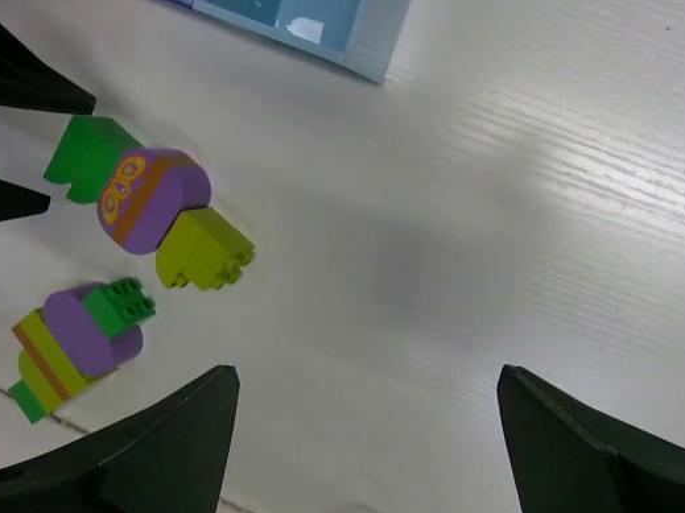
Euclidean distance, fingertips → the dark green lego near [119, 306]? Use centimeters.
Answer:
The dark green lego near [119, 306] is 25.3 cm away.
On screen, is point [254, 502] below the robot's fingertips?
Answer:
Yes.
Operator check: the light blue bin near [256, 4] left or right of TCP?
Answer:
Looks like left.
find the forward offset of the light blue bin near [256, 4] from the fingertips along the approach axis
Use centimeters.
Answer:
Still 20.9 cm.
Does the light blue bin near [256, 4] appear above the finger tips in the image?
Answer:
Yes.
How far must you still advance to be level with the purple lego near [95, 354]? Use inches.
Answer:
Around 4.7 in to go.
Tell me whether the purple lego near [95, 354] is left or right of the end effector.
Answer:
Confirmed: left.
